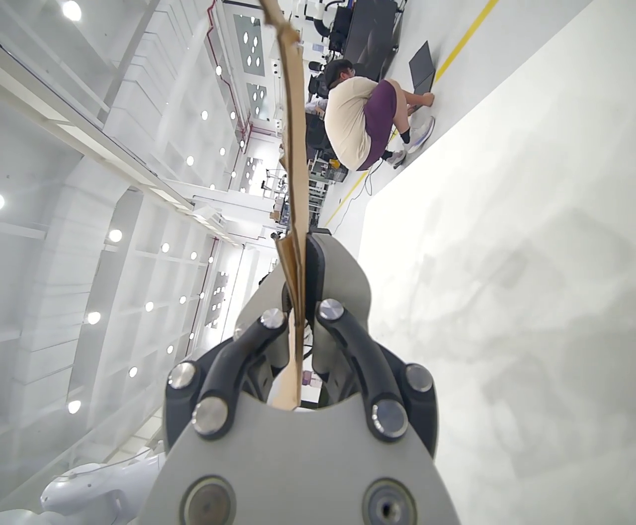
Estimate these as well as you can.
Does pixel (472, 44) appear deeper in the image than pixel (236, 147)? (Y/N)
N
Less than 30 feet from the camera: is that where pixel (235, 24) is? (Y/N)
Y
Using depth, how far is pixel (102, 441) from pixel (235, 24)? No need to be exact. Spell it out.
thirty feet
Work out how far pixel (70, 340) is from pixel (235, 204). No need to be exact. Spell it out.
twelve feet
